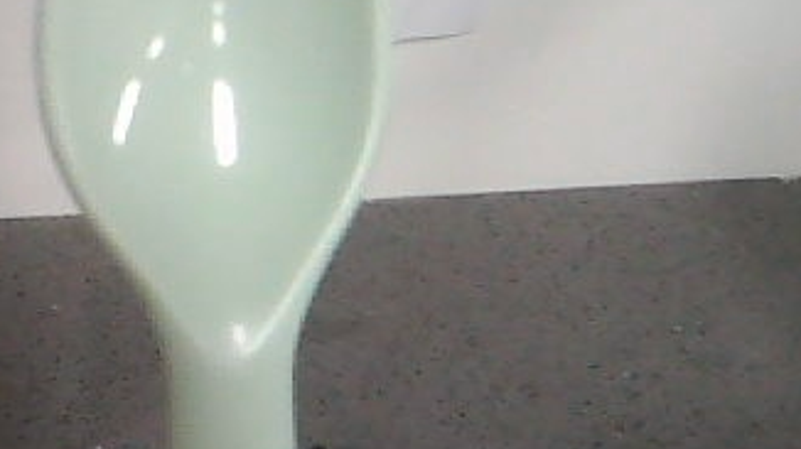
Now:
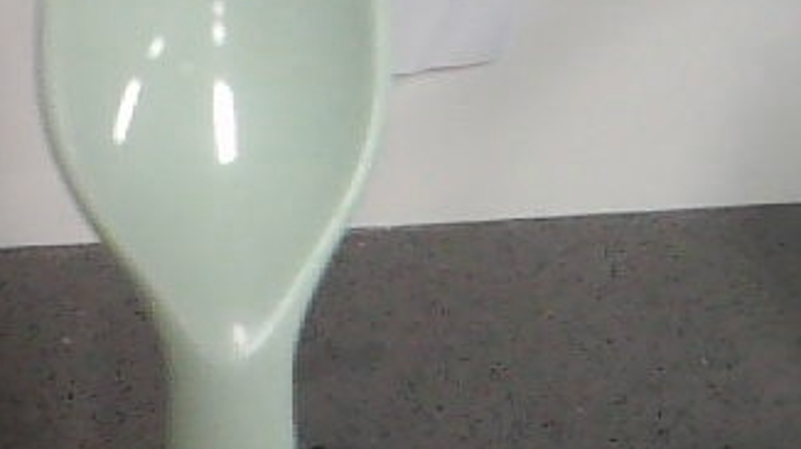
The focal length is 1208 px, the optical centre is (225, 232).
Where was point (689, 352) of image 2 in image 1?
[663, 319]
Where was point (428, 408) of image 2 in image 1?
[408, 372]
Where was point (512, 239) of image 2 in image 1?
[491, 212]
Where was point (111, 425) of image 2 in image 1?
[98, 387]
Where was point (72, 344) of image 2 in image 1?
[60, 311]
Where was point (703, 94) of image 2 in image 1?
[677, 69]
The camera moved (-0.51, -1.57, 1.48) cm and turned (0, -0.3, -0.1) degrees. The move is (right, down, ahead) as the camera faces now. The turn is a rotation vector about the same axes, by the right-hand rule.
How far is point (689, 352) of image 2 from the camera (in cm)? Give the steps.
In image 1: (663, 319)
Lens distortion: small
Corrected for the turn = (663, 319) rotated by (0, 0.3, 0.1) degrees = (670, 320)
Shift in y = 320 - 352 = -32 px
Pixels from centre = 320 - 232 = 88 px
Depth = (focal length · move down - pixels from centre · move ahead) / shift = (1208 · (-1.57) - 88 · 1.48) / (-32) = (-1896.56 - 130.24) / (-32) = -2026.8 / (-32) = 63.3 cm
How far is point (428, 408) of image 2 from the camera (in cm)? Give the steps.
In image 1: (408, 372)
Lens distortion: small
Corrected for the turn = (408, 372) rotated by (0, 0.3, 0.1) degrees = (414, 372)
Shift in y = 372 - 408 = -36 px
Pixels from centre = 372 - 232 = 140 px
Depth = (focal length · move down - pixels from centre · move ahead) / shift = (1208 · (-1.57) - 140 · 1.48) / (-36) = (-1896.56 - 207.2) / (-36) = -2103.76 / (-36) = 58.4 cm
